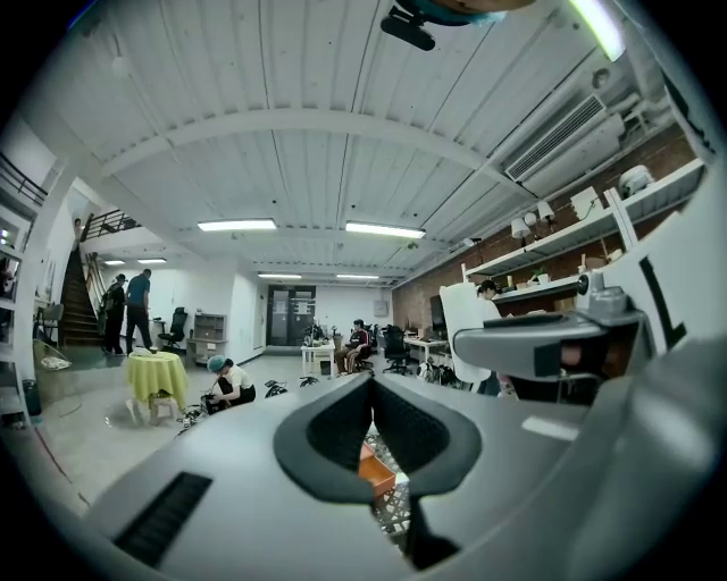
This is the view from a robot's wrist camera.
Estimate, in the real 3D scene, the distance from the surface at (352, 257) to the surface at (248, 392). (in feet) Approx. 11.8ft
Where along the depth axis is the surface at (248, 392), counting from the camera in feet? Approx. 5.7ft
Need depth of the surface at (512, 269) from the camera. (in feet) Approx. 6.6ft
